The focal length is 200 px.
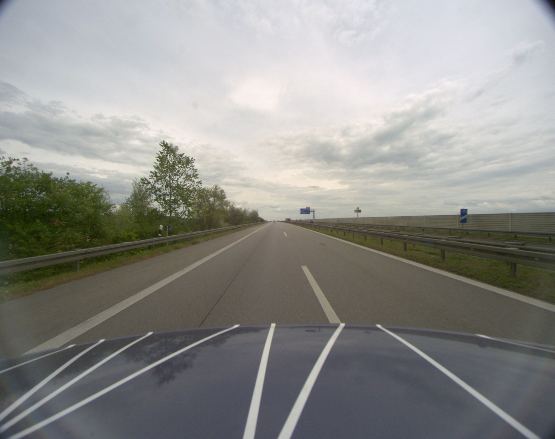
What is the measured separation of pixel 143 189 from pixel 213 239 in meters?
8.41

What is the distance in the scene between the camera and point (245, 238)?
705 inches

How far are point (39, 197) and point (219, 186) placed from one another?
22343 mm

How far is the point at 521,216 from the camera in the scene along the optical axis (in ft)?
56.6

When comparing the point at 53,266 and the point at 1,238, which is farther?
the point at 1,238

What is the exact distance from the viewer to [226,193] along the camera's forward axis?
3057 cm

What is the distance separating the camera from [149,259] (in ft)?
28.8

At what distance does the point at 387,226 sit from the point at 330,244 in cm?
3046

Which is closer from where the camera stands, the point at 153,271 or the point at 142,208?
the point at 153,271

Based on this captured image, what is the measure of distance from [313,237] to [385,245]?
643cm

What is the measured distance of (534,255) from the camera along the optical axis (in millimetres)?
5753

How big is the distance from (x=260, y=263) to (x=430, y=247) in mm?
5815

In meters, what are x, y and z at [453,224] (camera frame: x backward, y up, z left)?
(-23.84, -0.56, -20.05)

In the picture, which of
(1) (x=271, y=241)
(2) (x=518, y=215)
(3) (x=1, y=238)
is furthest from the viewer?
(2) (x=518, y=215)

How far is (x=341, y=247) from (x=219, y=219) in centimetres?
2098

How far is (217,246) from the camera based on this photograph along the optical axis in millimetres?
13222

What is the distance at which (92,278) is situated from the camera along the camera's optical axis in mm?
5992

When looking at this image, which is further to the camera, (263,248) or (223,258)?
(263,248)

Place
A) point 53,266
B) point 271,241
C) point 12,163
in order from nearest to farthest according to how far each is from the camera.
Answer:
point 53,266 → point 12,163 → point 271,241

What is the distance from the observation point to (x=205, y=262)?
8.26m

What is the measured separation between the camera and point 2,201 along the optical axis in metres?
7.35

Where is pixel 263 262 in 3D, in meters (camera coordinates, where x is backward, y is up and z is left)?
(-7.96, -1.67, 0.58)

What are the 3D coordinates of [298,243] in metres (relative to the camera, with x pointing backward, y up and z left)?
(-13.36, -1.58, -1.33)
